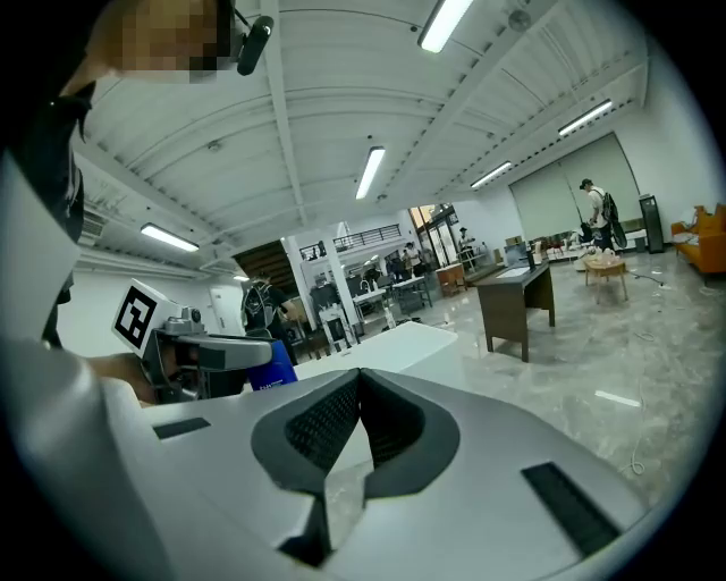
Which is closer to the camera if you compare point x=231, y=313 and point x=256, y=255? point x=256, y=255
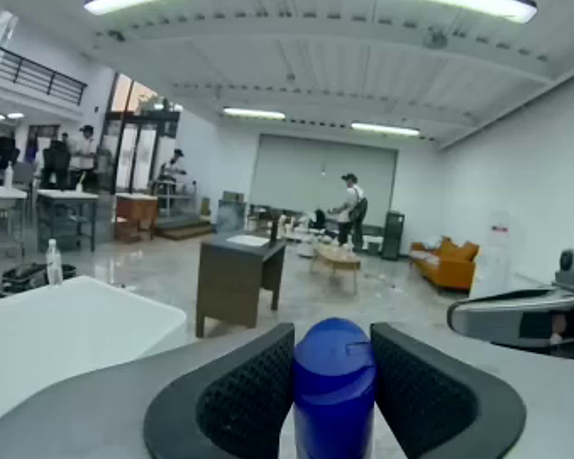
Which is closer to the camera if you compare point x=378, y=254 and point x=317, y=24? point x=317, y=24
